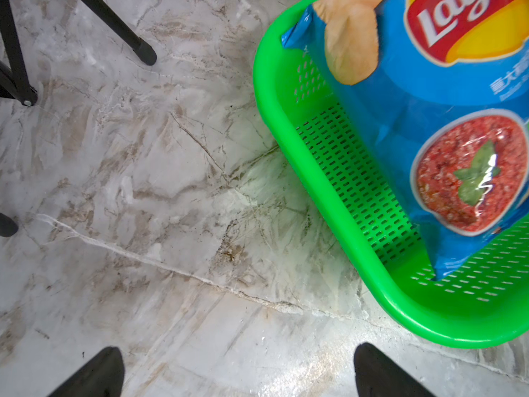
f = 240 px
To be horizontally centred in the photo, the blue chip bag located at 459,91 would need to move left.
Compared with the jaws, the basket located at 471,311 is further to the right in the image.
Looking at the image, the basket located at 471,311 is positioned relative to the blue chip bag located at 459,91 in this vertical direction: down.
